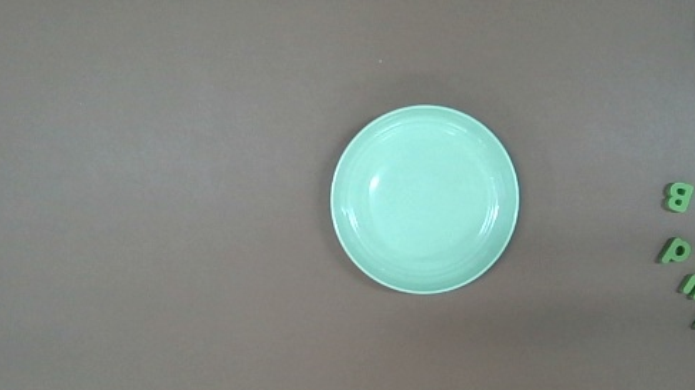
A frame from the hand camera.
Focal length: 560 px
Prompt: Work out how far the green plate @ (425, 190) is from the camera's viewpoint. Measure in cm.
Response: 60.8 centimeters

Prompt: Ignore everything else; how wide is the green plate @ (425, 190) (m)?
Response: 0.199 meters

